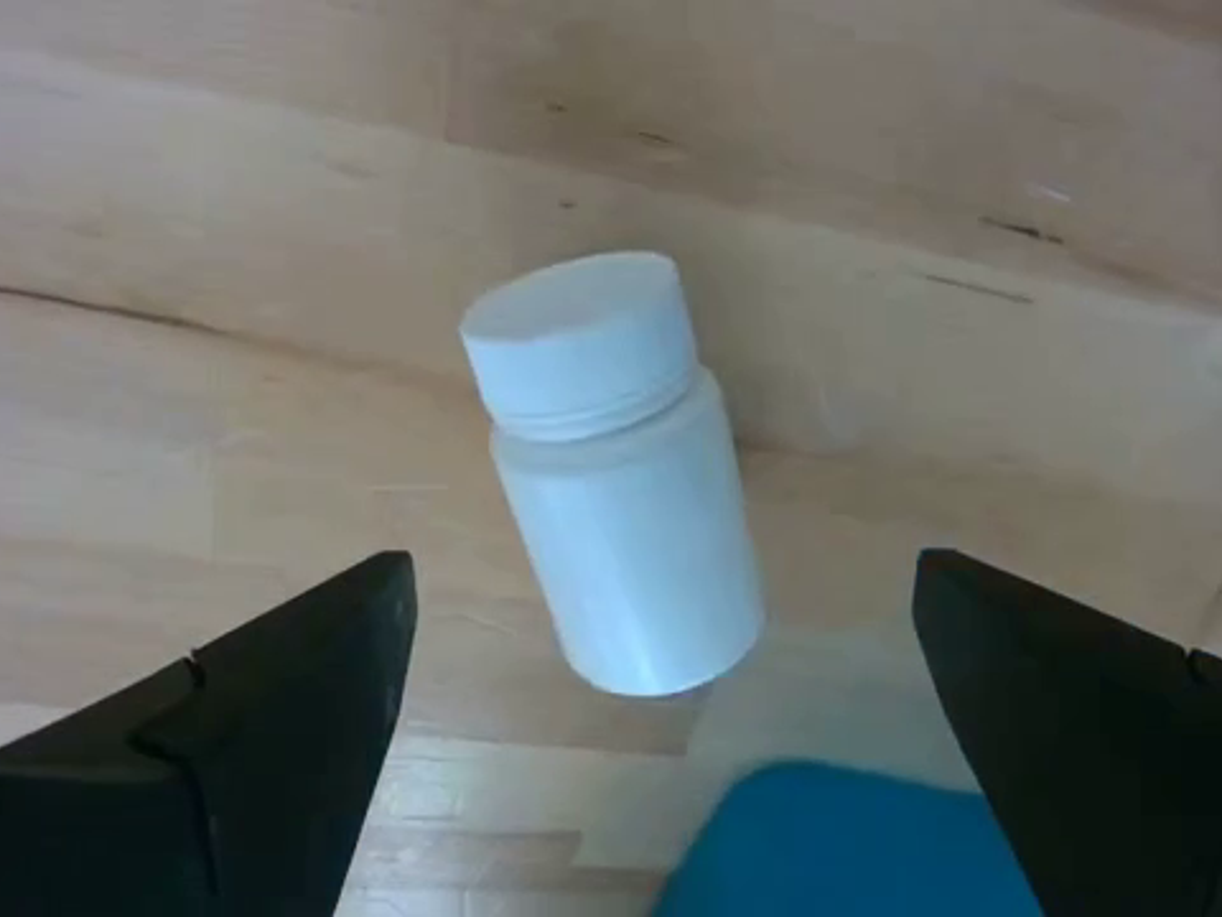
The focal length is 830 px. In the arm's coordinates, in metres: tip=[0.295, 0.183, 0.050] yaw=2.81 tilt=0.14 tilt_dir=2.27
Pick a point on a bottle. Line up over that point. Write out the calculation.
Bottle: at (614, 449)
Where the gripper would land: (655, 511)
Gap right in the image: about -0.006 m
Gap up in the image: about 0.011 m
Image right, in the arm's axes = (cos(yaw), sin(yaw)) = (cos(2.81), sin(2.81)) = (-0.946, 0.326)
Image up, in the arm's axes = (-sin(yaw), cos(yaw)) = (-0.326, -0.946)
Move = gap right * image right + gap up * image up = -0.006 * (-0.946, 0.326) + 0.011 * (-0.326, -0.946) = (0.002, -0.012) m
New position = tip + move = (0.295, 0.183) + (0.002, -0.012) = (0.297, 0.171) m
Length of the move = sqrt(0.002^2 + (-0.012)^2) = 0.012 m
Lined up before moving (within 0.02 m)? 0.012 < 0.02, so yes
